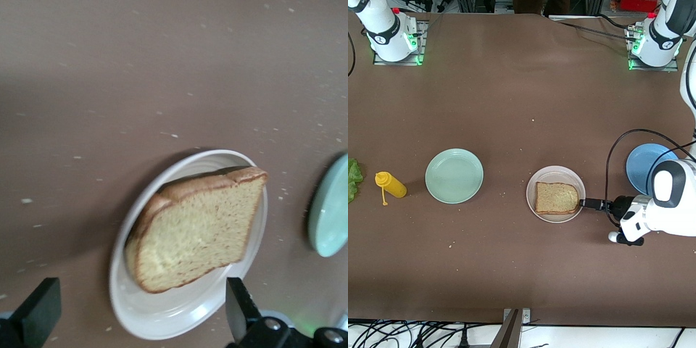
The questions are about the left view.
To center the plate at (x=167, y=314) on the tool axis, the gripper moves 16mm to the right and 92mm down.
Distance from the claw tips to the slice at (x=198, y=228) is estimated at 103mm.
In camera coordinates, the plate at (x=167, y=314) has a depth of 291mm.
